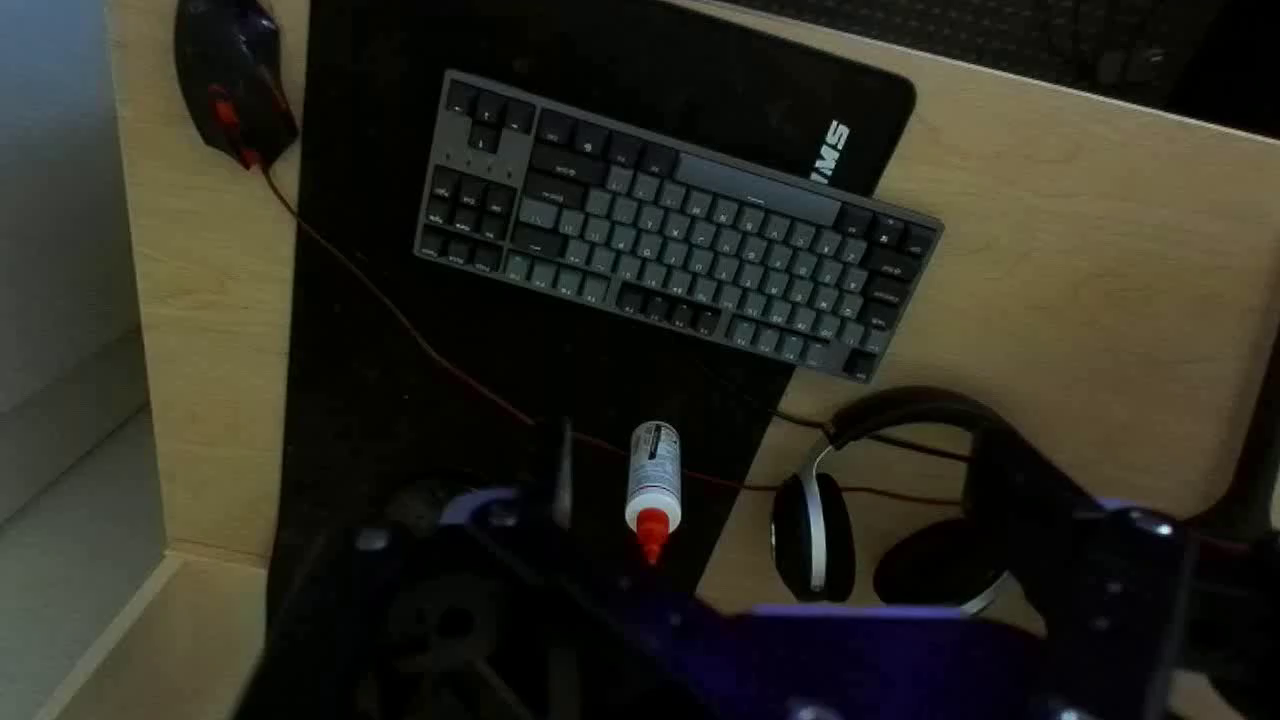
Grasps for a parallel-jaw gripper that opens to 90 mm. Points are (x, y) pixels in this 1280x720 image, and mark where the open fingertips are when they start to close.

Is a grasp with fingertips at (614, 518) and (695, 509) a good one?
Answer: Yes

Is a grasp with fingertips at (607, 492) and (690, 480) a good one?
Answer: No

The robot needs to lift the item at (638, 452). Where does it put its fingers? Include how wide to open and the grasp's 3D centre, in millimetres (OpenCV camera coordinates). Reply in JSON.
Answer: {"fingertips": [[600, 513], [709, 506]], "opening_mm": 83, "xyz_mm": [11, 110, 552]}

